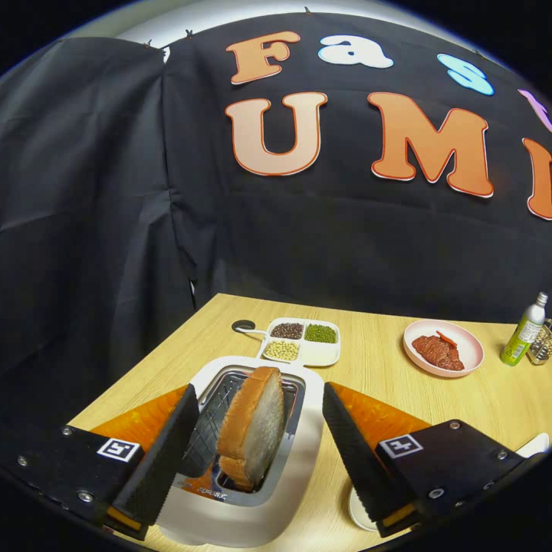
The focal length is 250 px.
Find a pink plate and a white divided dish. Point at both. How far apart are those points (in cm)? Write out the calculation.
Pink plate: pixel (425, 326), depth ≈ 51.5 cm
White divided dish: pixel (317, 353), depth ≈ 46.3 cm
Offset in the image plane ≈ 29.7 cm
Depth offset = 51.5 - 46.3 = 5.2 cm
Total distance = √(offset in the image plane² + depth offset²) = √(29.7² + 5.2²) = 30.2 cm
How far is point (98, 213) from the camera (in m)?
0.595
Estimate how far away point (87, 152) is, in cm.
47.9
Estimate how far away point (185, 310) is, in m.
0.978
